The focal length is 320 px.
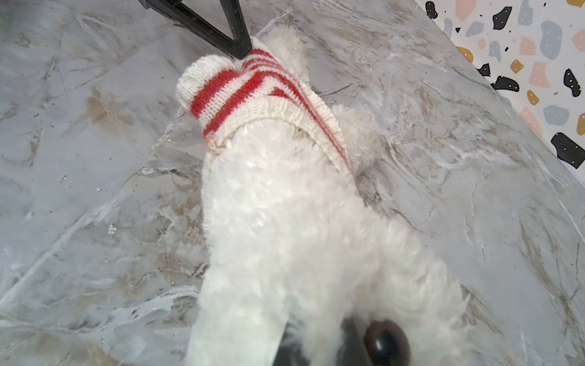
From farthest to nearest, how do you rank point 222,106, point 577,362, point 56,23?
point 56,23 > point 577,362 > point 222,106

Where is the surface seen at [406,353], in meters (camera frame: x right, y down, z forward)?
(0.033, 0.045, 0.096)

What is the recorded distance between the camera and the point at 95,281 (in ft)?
0.760

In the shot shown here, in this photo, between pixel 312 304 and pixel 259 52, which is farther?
pixel 259 52

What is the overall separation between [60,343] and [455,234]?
0.327m

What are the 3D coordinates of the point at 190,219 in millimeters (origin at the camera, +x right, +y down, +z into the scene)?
(-80, 25, 269)

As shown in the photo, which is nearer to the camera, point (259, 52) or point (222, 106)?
point (222, 106)

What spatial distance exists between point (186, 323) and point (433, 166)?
0.301 meters

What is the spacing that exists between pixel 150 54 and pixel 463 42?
1.965ft

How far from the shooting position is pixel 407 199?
1.113ft

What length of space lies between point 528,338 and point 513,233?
10.7cm

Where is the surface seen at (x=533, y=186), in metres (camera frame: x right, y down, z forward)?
(0.328, 0.004, 0.412)

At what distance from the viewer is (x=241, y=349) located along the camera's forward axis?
103 millimetres

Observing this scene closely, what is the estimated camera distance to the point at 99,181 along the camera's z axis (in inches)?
10.54

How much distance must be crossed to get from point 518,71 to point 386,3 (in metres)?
0.285

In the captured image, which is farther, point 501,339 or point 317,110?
point 501,339

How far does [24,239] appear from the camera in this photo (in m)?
0.235

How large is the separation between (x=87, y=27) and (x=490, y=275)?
48.7 centimetres

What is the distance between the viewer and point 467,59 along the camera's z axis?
57.5cm

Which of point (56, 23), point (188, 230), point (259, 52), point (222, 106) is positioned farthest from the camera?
point (56, 23)

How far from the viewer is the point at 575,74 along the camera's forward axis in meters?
0.458

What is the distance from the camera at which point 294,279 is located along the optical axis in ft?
0.336

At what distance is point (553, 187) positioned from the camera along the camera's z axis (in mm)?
423
